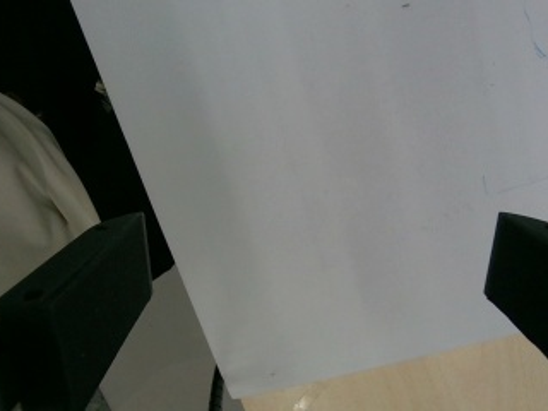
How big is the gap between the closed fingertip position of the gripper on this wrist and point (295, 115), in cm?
24.0

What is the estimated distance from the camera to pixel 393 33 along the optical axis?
31.5cm

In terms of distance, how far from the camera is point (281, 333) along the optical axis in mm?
383

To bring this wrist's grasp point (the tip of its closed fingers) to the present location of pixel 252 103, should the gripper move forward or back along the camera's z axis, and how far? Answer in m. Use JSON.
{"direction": "forward", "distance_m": 0.223}

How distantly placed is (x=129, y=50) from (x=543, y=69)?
0.362 meters

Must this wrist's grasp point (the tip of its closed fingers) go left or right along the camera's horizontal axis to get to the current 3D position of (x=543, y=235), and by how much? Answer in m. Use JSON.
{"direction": "right", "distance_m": 0.048}

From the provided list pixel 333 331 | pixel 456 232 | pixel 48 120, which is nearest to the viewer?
pixel 456 232

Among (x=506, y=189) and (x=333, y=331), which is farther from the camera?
(x=333, y=331)

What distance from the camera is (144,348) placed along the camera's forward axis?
115.9 cm

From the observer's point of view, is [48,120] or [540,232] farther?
[48,120]

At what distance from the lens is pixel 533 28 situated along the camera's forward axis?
30.7 cm

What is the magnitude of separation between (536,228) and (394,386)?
0.394 metres

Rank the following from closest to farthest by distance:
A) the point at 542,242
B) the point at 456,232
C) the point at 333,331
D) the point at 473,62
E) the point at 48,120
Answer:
1. the point at 542,242
2. the point at 473,62
3. the point at 456,232
4. the point at 333,331
5. the point at 48,120

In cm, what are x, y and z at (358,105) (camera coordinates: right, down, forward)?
(7.6, -8.9, 33.0)

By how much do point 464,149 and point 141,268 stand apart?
325mm

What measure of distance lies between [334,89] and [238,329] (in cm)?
25.5

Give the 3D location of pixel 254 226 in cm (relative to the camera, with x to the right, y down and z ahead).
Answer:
(-1.9, 2.1, 36.0)

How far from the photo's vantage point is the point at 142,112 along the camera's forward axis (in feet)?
1.122

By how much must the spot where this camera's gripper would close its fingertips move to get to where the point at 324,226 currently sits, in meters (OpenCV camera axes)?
(0.037, 0.012, 0.244)

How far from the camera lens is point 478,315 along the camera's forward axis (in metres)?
0.366

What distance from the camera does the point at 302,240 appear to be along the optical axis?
360mm

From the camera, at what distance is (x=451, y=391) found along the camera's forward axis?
41.1cm

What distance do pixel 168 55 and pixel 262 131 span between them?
106 mm

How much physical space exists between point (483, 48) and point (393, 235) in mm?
181

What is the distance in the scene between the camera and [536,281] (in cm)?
8.1

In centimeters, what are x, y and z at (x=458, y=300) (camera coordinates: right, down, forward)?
(18.3, 9.5, 36.4)
